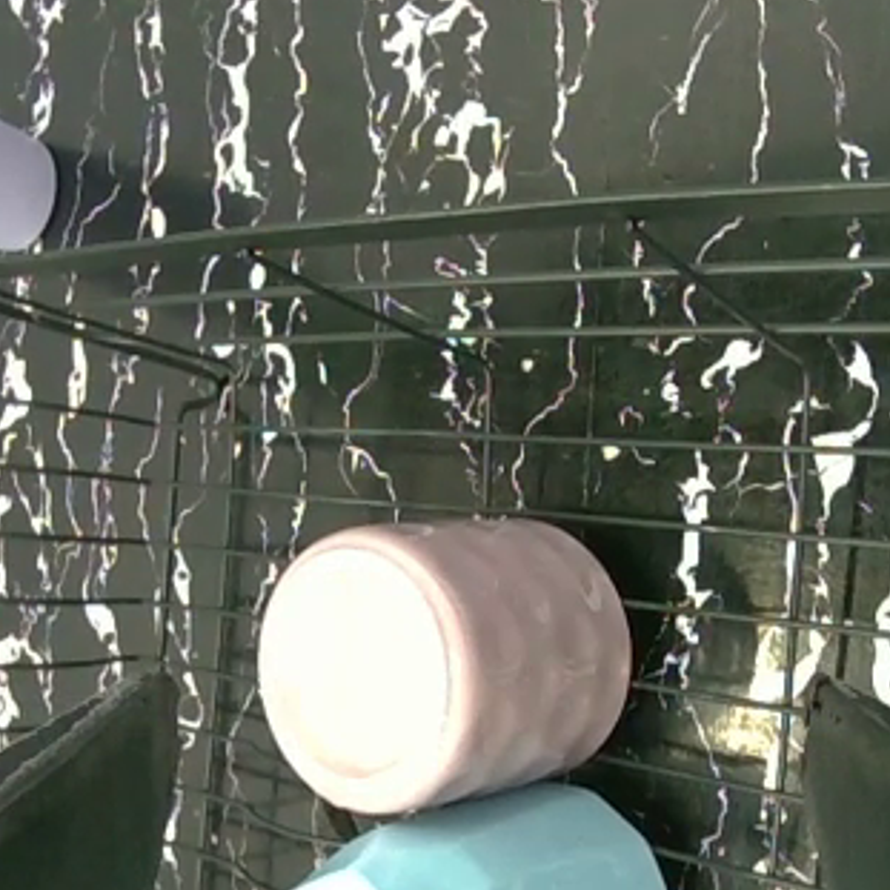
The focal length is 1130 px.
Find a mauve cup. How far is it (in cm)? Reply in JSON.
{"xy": [442, 662], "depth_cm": 30.0}
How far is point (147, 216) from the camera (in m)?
0.540
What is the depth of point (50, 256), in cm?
32.8
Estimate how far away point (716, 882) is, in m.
0.373
